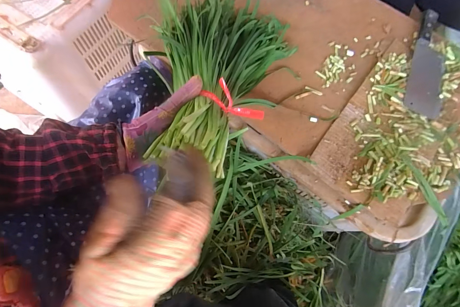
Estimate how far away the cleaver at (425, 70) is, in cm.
50.9
